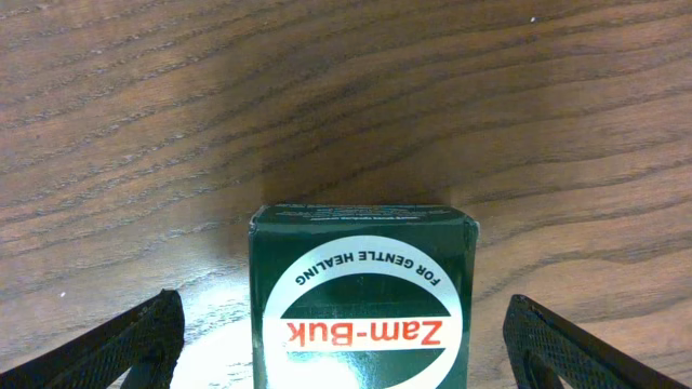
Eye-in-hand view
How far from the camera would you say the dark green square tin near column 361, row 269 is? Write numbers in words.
Nine centimetres.
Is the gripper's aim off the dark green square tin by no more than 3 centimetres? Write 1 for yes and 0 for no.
1
